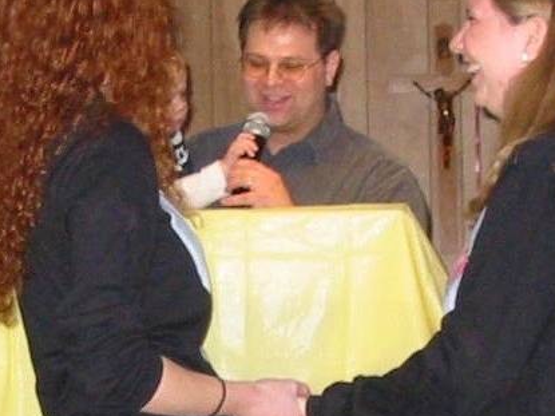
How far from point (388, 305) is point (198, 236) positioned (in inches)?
11.3

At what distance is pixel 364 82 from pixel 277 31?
0.99 metres

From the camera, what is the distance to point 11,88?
1.67 m

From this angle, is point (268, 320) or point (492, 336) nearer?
point (492, 336)

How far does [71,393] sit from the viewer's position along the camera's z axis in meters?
1.63

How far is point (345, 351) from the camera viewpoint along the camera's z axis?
2.03 meters

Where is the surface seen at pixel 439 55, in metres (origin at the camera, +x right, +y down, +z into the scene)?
(0.46, -0.43, 4.09)

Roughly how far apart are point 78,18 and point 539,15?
1.77 ft

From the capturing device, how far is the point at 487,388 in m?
1.60

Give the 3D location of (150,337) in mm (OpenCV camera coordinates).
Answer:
(-148, 151, 1688)

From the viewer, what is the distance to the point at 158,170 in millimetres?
1717

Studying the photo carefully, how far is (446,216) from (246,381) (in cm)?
228

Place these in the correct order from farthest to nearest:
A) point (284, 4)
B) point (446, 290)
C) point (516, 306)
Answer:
point (284, 4)
point (446, 290)
point (516, 306)

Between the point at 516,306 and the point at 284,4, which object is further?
the point at 284,4

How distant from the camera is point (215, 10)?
13.7ft

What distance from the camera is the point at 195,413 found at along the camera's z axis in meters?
1.69

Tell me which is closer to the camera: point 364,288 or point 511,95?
point 511,95

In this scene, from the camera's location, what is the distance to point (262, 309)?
2031 millimetres

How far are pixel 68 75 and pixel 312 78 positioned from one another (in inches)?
61.4

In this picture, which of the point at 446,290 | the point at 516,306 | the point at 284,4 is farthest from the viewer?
the point at 284,4

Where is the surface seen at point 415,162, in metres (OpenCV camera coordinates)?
(0.39, -0.13, 4.11)

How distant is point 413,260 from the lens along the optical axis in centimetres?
205

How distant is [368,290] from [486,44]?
45 cm
